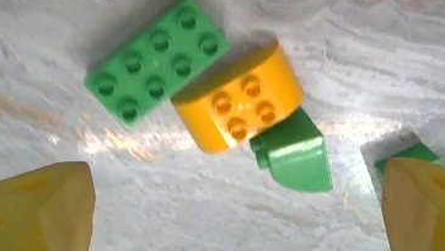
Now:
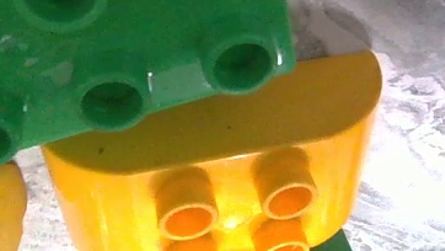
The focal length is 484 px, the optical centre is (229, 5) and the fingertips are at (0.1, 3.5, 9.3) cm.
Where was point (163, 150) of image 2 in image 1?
[208, 87]
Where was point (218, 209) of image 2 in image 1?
[231, 99]
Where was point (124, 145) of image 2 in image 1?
[195, 88]
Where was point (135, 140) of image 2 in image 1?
[198, 85]
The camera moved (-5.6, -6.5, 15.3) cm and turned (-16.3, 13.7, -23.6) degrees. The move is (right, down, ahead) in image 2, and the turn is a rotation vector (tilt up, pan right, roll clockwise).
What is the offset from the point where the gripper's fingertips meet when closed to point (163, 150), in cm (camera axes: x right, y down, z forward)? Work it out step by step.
In image 1: (208, 87)
Lens distortion: small
Corrected for the turn = (208, 87) rotated by (16.3, -13.7, 23.6) degrees = (87, -88)
Disparity in y = -88 - 150 = -238 px
Pixels from centre = -88 - 5 = -93 px
Depth = (focal length * move down - pixels from centre * move ahead) / disparity = (484 * (-6.5) - (-93) * 15.3) / (-238) = (-3146 - (-1422.9)) / (-238) = -1723.1 / (-238) = 7.2 cm
Right of the camera = (x - centre x) * depth / focal length = (163 - 229) * 7.2 / 484 = -1.0 cm
Down from the camera = (y - centre y) * depth / focal length = (150 - 5) * 7.2 / 484 = 2.2 cm
Offset = (right, down, depth) - fingertips = (-1.0, 2.2, 7.2) - (0.1, 3.5, 9.3) = (-1.1, -1.3, -2.1) cm
Would the fingertips close on that exact spot? no
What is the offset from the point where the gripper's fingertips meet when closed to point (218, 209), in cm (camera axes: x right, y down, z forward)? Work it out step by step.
In image 1: (231, 99)
Lens distortion: small
Corrected for the turn = (231, 99) rotated by (16.3, -13.7, 23.6) degrees = (106, -67)
Disparity in y = -67 - 209 = -276 px
Pixels from centre = -67 - 5 = -72 px
Depth = (focal length * move down - pixels from centre * move ahead) / disparity = (484 * (-6.5) - (-72) * 15.3) / (-276) = (-3146 - (-1101.6)) / (-276) = -2044.4 / (-276) = 7.4 cm
Right of the camera = (x - centre x) * depth / focal length = (218 - 229) * 7.4 / 484 = -0.2 cm
Down from the camera = (y - centre y) * depth / focal length = (209 - 5) * 7.4 / 484 = 3.1 cm
Offset = (right, down, depth) - fingertips = (-0.2, 3.1, 7.4) - (0.1, 3.5, 9.3) = (-0.3, -0.4, -1.9) cm
Would the fingertips close on that exact spot? maybe
